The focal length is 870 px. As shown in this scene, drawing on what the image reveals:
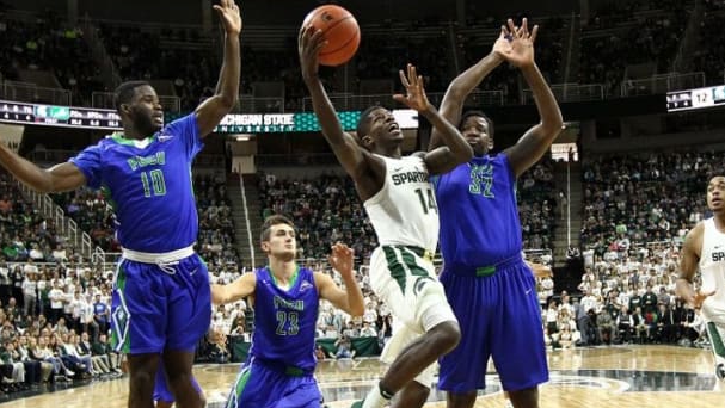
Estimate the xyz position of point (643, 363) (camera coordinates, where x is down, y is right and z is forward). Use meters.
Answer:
(2.95, 5.19, 16.07)

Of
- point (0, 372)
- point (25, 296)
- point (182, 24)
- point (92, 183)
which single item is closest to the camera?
point (92, 183)

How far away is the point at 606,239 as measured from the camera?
94.5 ft

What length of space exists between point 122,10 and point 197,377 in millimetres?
25261

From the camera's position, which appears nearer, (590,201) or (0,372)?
(0,372)

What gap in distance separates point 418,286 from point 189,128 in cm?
176

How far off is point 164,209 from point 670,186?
28748mm

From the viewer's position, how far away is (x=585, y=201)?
107 feet

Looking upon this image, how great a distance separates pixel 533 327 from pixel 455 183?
39.2 inches

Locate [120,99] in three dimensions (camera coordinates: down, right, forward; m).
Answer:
(-0.62, -1.44, 5.20)

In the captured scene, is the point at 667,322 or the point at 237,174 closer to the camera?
the point at 667,322

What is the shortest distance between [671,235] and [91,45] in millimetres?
23636

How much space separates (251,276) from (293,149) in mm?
32104

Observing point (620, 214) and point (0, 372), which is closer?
point (0, 372)

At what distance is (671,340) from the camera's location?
2180cm

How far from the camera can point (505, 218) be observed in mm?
5296

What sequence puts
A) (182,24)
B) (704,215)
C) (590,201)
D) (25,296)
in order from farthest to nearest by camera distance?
(182,24), (590,201), (704,215), (25,296)

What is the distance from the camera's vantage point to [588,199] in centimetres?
3246

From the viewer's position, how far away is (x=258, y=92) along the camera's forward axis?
3653 centimetres

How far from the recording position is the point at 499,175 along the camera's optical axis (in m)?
5.44

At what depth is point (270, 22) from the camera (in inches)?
1544

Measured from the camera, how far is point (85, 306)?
19.8 metres

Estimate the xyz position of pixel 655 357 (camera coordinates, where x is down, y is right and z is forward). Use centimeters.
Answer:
(309, 590, 1751)
